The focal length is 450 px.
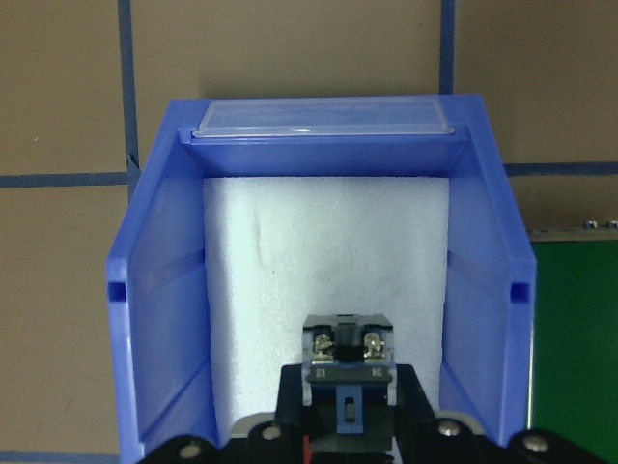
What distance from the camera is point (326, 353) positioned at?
0.490 feet

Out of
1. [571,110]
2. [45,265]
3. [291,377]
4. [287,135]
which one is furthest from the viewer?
[45,265]

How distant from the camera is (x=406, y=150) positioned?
0.288 metres

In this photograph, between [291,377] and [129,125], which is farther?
[129,125]

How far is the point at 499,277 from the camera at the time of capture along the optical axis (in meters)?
0.229

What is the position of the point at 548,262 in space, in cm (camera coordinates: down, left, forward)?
(1.9, -15.1, 29.3)

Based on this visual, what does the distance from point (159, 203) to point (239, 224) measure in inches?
3.07

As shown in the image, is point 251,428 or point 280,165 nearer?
point 251,428

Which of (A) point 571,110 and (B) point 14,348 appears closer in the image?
(A) point 571,110

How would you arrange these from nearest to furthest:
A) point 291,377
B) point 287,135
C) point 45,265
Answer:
1. point 291,377
2. point 287,135
3. point 45,265

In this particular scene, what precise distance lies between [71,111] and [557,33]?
1.268 ft

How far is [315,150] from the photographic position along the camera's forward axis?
291mm

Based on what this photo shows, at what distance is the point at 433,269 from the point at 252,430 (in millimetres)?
232

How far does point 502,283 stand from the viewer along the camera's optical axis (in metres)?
0.224

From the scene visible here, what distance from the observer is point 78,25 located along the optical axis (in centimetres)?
35.4

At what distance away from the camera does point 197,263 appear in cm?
32.0

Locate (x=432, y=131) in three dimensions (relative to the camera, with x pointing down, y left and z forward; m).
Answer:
(-0.063, -0.072, 0.279)

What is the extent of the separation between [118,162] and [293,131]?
0.170 m

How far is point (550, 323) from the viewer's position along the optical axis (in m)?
0.297

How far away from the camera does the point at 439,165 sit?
0.306m

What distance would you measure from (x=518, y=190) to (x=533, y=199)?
0.047ft

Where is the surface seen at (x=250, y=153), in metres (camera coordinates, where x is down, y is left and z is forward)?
(-0.053, 0.044, 0.297)

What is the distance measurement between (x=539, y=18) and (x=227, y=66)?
0.791 ft
